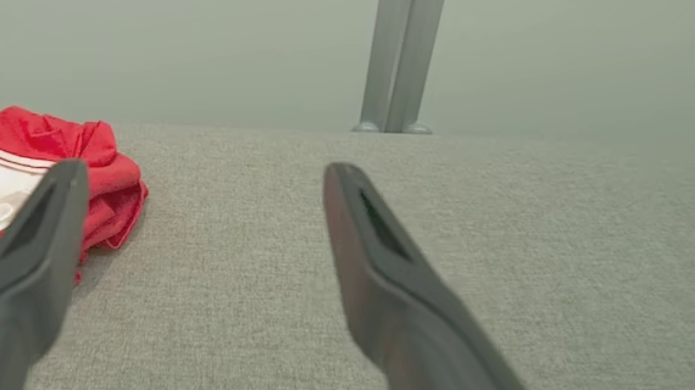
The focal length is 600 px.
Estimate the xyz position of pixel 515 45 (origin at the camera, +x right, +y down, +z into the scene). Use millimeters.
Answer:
(203, -189, 806)

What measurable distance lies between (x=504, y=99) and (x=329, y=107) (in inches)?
8.86

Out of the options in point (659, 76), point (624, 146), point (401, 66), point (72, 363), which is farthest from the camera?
point (659, 76)

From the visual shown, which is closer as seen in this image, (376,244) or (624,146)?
(376,244)

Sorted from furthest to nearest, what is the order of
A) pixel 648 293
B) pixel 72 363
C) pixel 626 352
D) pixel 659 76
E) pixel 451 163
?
pixel 659 76, pixel 451 163, pixel 648 293, pixel 626 352, pixel 72 363

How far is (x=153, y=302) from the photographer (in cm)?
28.4

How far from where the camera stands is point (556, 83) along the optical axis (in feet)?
2.772

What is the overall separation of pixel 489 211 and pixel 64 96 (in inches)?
22.15

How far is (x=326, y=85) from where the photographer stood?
2.577 feet

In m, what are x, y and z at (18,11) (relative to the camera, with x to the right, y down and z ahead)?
(-0.395, -0.226, 0.647)

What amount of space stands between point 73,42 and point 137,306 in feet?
1.731

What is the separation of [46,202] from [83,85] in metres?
0.708

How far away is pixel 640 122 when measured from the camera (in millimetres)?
900

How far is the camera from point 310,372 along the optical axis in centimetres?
26.8

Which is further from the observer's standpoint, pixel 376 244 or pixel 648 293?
pixel 648 293

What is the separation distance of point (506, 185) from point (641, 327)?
5.30 inches

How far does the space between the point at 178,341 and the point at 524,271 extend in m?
0.190

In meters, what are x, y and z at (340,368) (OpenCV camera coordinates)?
(-0.004, 0.075, 0.273)

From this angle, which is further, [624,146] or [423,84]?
[423,84]

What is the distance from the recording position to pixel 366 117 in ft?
2.692

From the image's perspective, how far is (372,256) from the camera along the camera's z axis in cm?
8.6

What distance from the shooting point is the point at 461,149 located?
48.8cm

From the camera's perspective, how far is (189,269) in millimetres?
308
